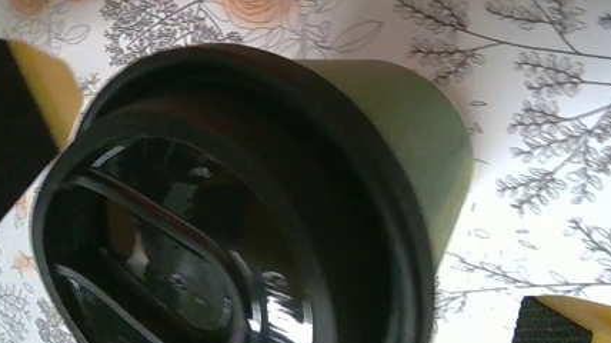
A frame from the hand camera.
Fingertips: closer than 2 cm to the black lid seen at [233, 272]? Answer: yes
